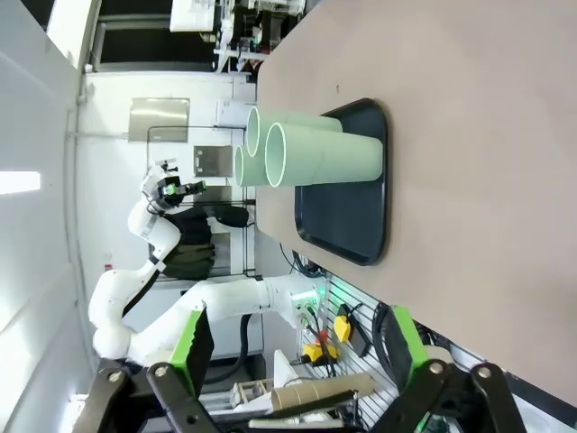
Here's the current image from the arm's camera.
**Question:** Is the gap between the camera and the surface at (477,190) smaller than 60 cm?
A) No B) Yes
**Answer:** B

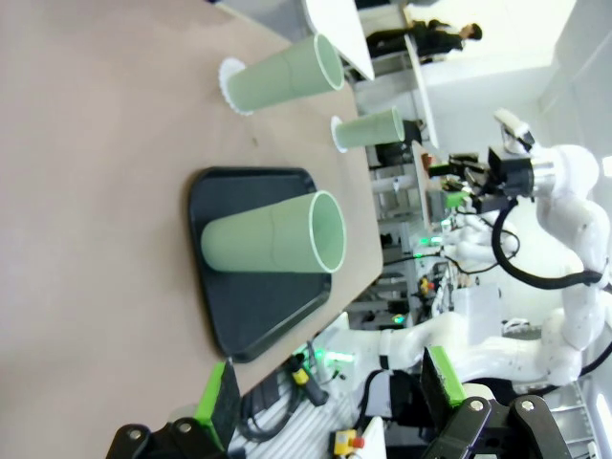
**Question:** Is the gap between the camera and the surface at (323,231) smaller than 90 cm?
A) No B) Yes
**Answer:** B

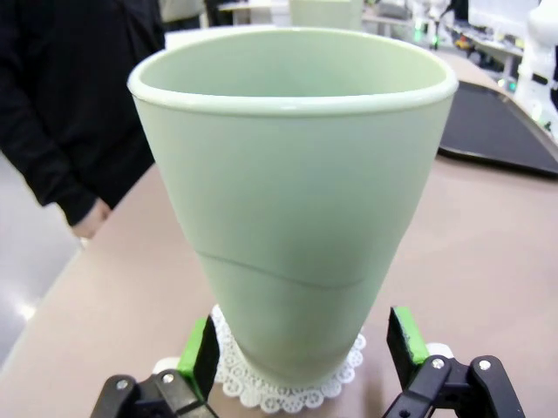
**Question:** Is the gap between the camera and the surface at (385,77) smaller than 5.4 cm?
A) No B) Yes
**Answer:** A

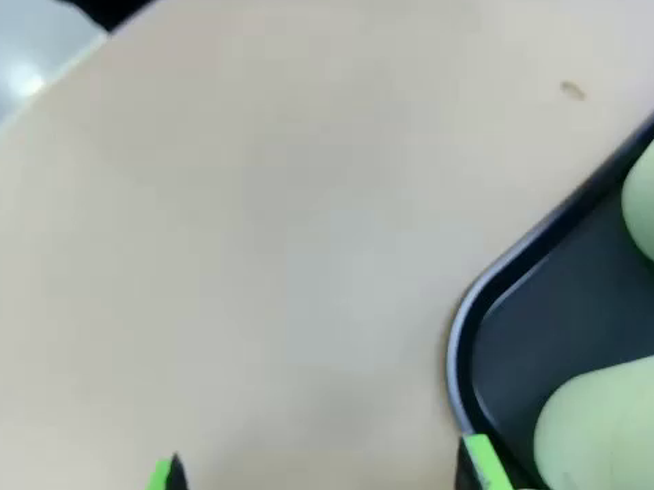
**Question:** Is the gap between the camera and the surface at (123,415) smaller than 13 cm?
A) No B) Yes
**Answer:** A

